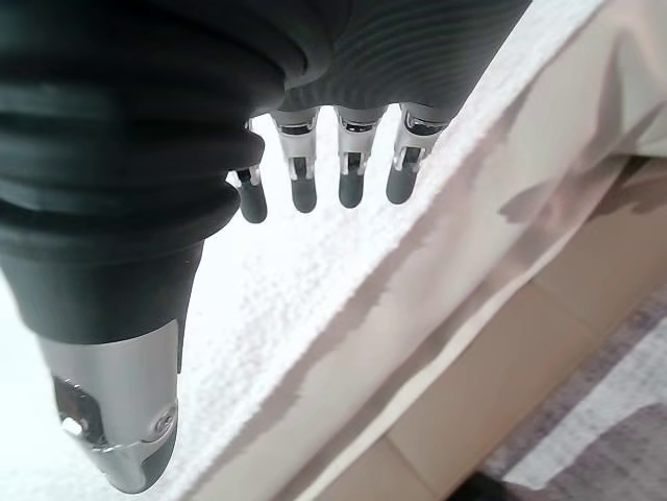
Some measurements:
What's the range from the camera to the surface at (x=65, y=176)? From the lens, the surface at (x=65, y=176) is about 4 centimetres away.
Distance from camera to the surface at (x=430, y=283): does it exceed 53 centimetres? No
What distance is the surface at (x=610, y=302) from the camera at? The camera is separated from the surface at (x=610, y=302) by 28 centimetres.
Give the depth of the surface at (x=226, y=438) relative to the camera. The surface at (x=226, y=438) has a depth from the camera of 27 centimetres.
